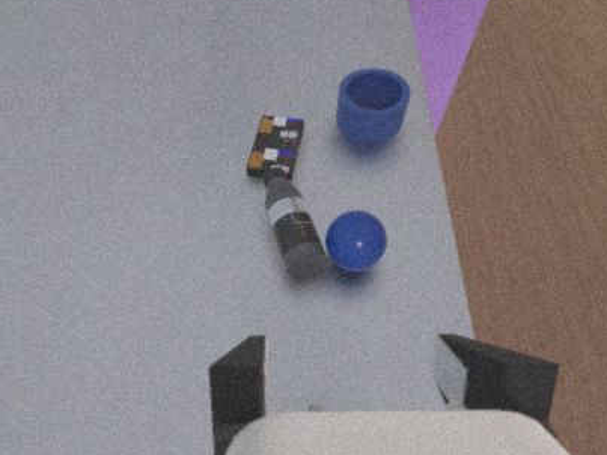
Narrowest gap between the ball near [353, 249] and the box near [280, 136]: 4.0 in
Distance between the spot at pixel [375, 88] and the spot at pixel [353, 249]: 11.7 in
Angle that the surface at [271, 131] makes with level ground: 0 degrees
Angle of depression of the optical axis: 56 degrees
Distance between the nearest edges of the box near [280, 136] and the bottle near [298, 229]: 0.3 in
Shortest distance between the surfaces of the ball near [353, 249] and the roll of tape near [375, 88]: 6.0 in
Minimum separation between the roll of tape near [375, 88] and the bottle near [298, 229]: 4.8 in
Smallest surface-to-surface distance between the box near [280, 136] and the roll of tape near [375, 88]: 1.9 in
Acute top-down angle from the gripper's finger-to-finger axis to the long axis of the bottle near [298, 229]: 74 degrees
